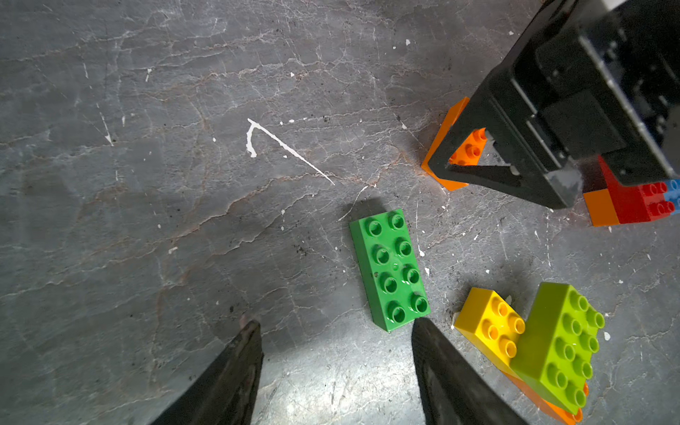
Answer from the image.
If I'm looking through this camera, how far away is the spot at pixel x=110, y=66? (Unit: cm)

Approximately 14.2 cm.

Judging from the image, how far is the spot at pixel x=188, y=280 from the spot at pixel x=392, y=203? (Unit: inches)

Approximately 5.4 in.

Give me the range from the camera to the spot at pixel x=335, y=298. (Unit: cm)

Approximately 15.2 cm.

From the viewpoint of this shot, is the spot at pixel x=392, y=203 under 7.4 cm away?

Nope.

